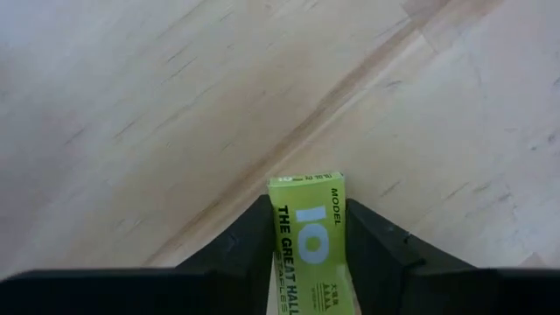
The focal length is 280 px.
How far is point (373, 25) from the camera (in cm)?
8.7
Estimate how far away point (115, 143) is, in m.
0.090
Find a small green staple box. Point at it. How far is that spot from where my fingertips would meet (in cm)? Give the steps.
Where the fingertips would meet: at (308, 209), depth ~ 11.0 cm
Small green staple box: at (308, 197), depth ~ 8.6 cm
Forward = object depth - fingertip depth = 8.6 - 11.0 = -2.4 cm
Right of the fingertips ~ -0.2 cm
Down from the fingertips ~ -0.8 cm
Straight-line distance = sqrt(forward**2 + right**2 + down**2) = sqrt((-2.4)**2 + (-0.2)**2 + (-0.8)**2) = 2.5 cm
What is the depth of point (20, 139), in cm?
9.0
